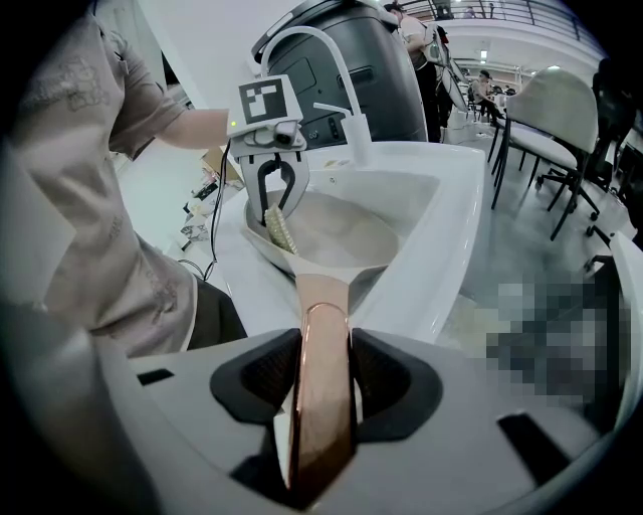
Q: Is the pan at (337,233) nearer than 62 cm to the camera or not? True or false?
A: true
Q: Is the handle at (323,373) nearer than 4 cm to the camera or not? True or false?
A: false
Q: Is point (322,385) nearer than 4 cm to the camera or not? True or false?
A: false
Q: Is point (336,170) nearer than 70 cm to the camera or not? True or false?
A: true
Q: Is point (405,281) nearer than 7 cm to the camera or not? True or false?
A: false
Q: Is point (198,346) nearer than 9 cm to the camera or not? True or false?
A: false
